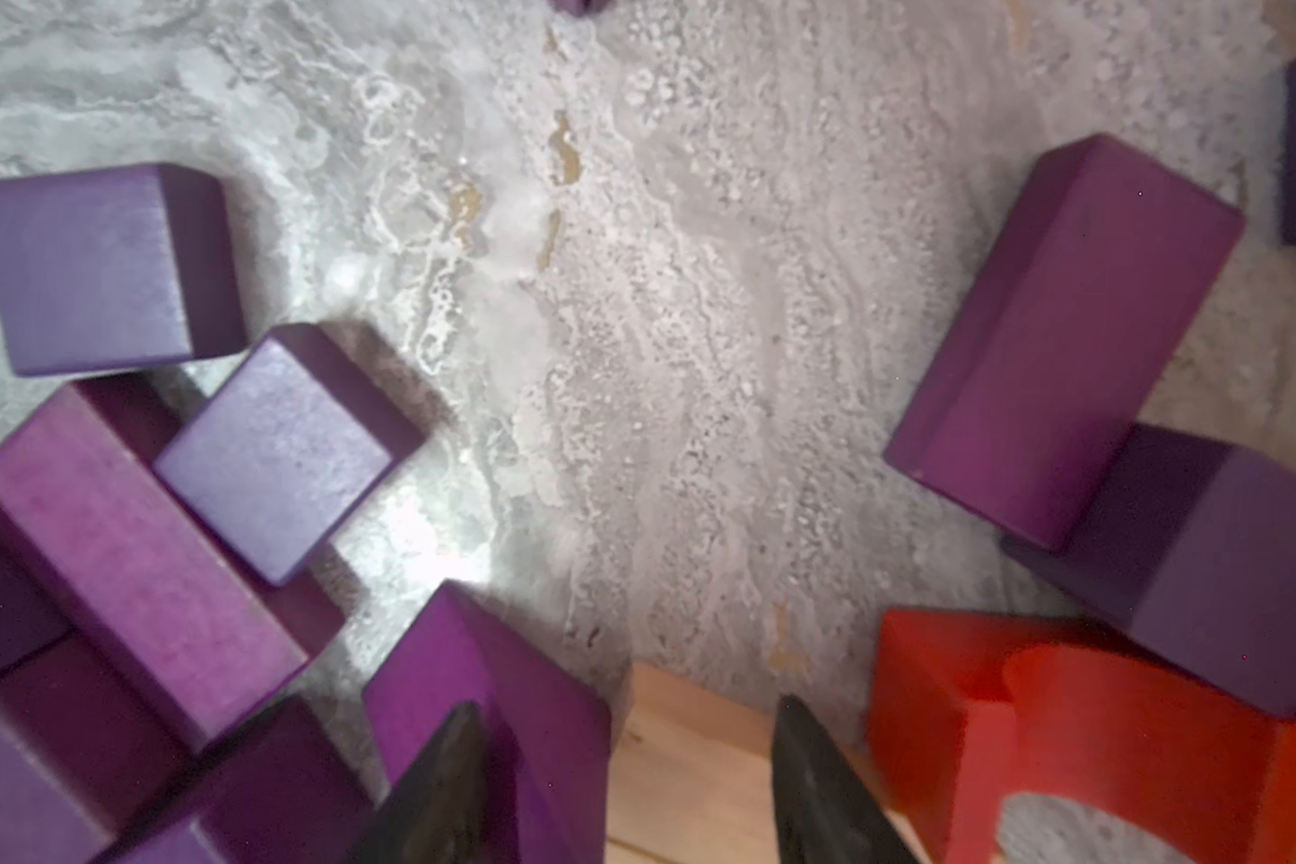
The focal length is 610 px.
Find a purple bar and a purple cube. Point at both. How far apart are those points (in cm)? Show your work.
Purple bar: at (291, 443), depth ≈ 9.9 cm
Purple cube: at (107, 246), depth ≈ 9.5 cm
Offset in the image plane ≈ 4.0 cm
Depth offset = 9.9 − 9.5 = 0.4 cm
Straight-line distance = √(offset in the image plane² + depth offset²) = √(4.0² + 0.4²) = 4.0 cm
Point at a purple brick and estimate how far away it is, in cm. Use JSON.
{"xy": [1099, 272], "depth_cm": 9.6}
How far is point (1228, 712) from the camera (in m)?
0.10
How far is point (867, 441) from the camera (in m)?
0.12
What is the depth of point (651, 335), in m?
0.11
